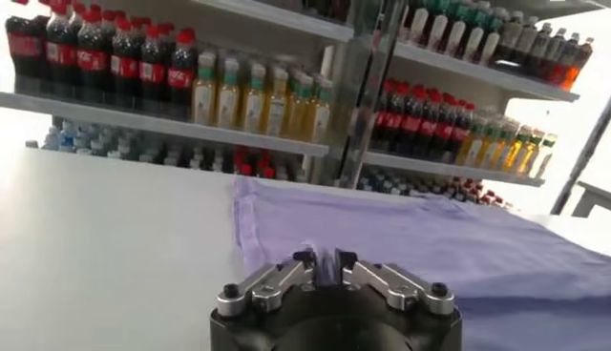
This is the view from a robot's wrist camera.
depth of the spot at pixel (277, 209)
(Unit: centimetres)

38.3 centimetres

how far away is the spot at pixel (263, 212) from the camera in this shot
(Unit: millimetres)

367 millimetres

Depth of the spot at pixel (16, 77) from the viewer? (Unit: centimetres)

77.6 centimetres

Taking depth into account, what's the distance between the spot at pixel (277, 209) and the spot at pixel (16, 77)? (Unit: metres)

0.845 metres

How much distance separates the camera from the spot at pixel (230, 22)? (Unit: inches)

43.8 inches

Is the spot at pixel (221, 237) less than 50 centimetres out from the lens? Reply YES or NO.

YES

